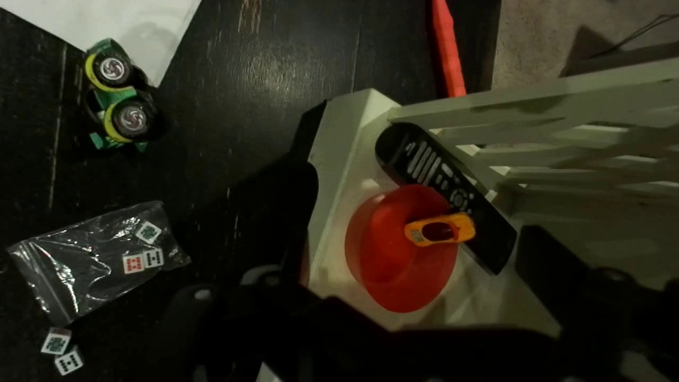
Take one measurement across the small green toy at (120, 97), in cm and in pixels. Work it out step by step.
Real span ≈ 7.8 cm
Endpoints: (114, 41), (126, 143)
Apparent span = sqrt((126 - 114)^2 + (143 - 41)^2) = 103 px
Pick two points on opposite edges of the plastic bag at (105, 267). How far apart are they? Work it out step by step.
Real span ≈ 7.2 cm
Endpoints: (82, 221), (119, 295)
Apparent span = sqrt((119 - 82)^2 + (295 - 221)^2) = 83 px
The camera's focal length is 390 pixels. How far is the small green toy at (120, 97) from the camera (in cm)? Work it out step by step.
Distance from the camera = focal length * real span / apparent span = 390 * 7.8 / 103 = 29.5 cm
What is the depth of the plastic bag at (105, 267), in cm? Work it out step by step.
Distance from the camera = focal length * real span / apparent span = 390 * 7.2 / 83 = 33.8 cm
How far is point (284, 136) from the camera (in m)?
0.423
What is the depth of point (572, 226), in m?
0.426
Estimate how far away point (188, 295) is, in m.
0.106
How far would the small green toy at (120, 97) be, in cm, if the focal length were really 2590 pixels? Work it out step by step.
Distance from the camera = focal length * real span / apparent span = 2590 * 7.8 / 103 = 196.1 cm
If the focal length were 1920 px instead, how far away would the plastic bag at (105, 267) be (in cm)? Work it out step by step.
Distance from the camera = focal length * real span / apparent span = 1920 * 7.2 / 83 = 166.6 cm
